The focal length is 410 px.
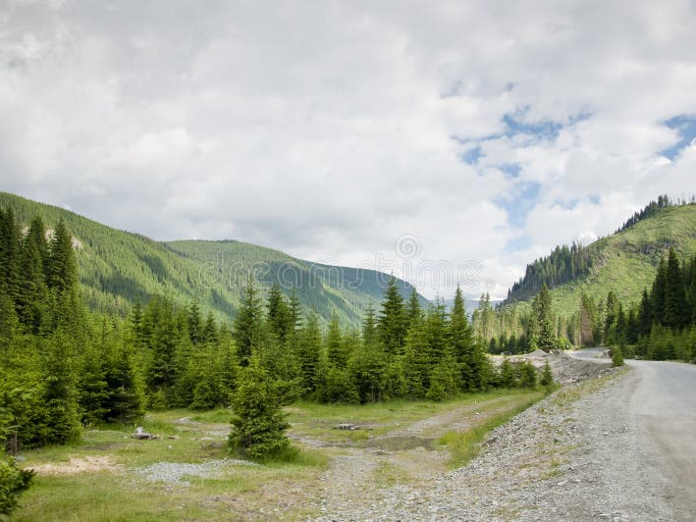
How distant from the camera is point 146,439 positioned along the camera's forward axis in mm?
24925

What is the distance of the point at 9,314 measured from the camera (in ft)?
178

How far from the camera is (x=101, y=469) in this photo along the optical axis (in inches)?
659

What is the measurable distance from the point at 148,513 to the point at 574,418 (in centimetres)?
2044

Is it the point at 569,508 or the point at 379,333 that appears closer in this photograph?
the point at 569,508

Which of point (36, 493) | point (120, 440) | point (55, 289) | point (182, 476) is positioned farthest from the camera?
point (55, 289)

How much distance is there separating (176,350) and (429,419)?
27.5 m

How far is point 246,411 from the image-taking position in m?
19.9

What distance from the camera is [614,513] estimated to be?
370 inches

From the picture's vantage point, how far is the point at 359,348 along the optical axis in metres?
46.1

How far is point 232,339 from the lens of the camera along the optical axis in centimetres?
4975

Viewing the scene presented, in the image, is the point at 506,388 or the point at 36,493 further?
the point at 506,388

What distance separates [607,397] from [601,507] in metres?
20.8

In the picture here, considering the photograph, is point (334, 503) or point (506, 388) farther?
point (506, 388)

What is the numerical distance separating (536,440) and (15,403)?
65.4 ft

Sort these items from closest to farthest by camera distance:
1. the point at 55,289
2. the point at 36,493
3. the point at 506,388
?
the point at 36,493 → the point at 506,388 → the point at 55,289

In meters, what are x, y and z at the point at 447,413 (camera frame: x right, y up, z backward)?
(8.64, -13.36, -36.02)

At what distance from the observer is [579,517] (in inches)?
377

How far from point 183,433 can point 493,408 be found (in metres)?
26.1

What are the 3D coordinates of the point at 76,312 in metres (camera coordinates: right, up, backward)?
(-42.14, -8.07, -63.80)

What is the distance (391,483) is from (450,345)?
111 feet

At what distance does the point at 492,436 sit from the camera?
24.7 metres

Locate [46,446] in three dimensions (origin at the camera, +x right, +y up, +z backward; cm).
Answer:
(-1489, -921, -2032)
